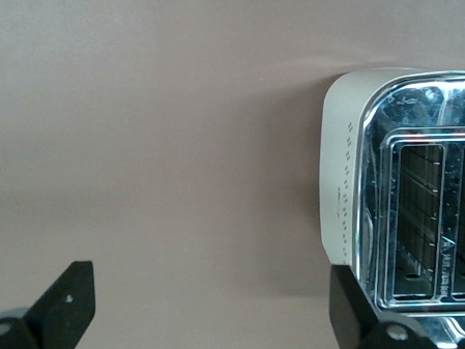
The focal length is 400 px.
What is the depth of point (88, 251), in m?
0.53
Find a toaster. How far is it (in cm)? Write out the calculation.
Location: (431, 153)
Edges: (422, 326), (434, 73)
Span in pixels = sqrt((434 - 422)^2 + (326 - 73)^2) = 253 px
Real span: about 21.9 cm
Distance = focal length * real span / span in pixels = 400 * 21.9 / 253 = 34.6 cm
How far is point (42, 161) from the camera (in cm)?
50.7
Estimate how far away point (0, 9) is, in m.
0.48
